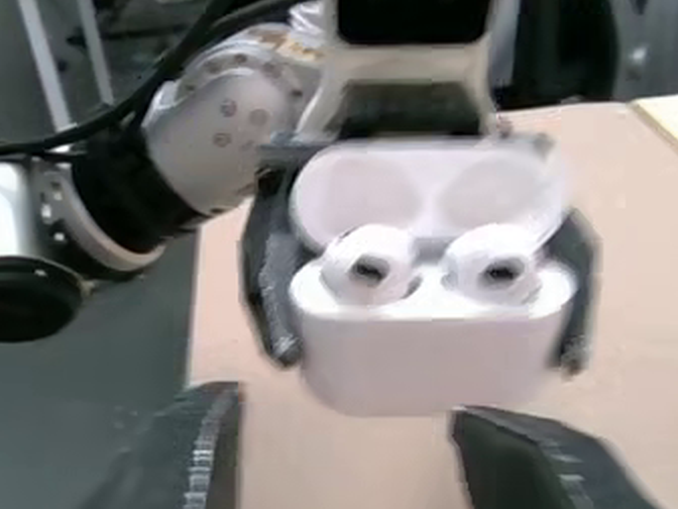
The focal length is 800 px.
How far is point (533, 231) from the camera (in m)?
0.138
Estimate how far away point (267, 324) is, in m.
0.159
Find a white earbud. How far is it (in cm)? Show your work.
Location: (368, 267)
Opposite edges: (321, 265), (414, 265)
Apparent size = 414 − 321 = 93 px
True size ≈ 1.6 cm
Depth = focal length × true size ÷ apparent size = 800 × 1.6 ÷ 93 = 13.8 cm
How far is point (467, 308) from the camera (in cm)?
13.5
